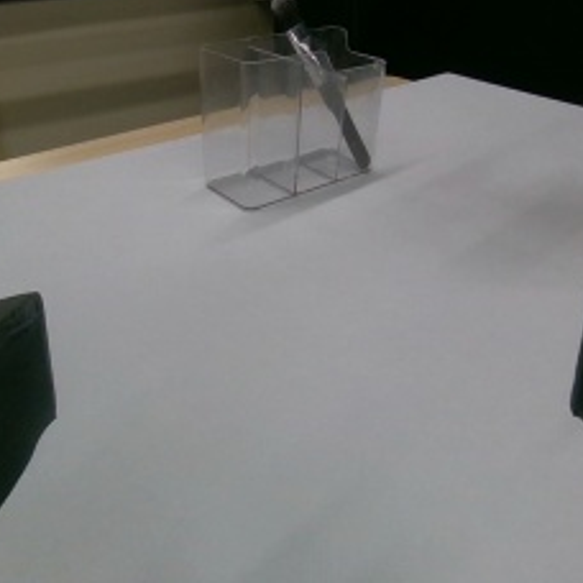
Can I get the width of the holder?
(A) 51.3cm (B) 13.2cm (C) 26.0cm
B
